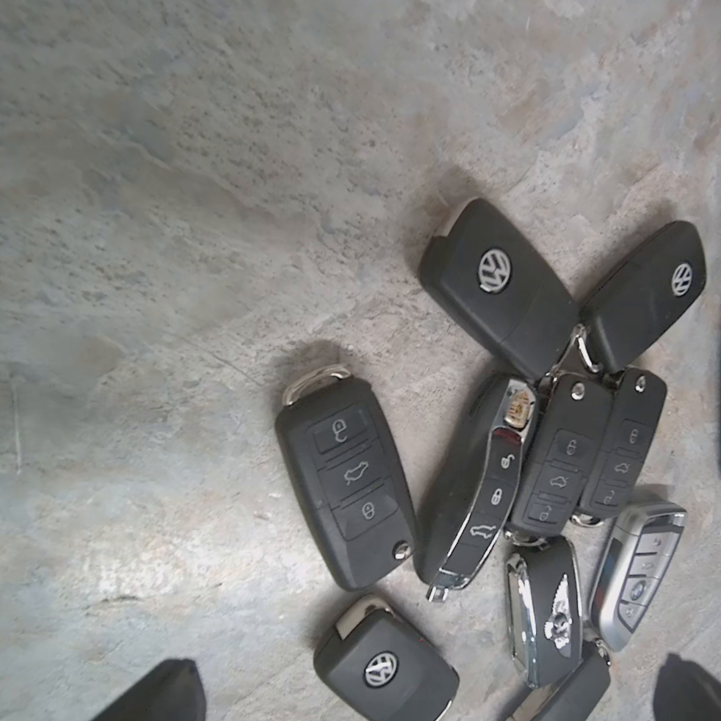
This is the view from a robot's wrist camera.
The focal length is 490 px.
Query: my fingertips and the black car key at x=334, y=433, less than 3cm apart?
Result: no
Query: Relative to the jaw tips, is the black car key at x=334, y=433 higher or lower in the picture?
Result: higher
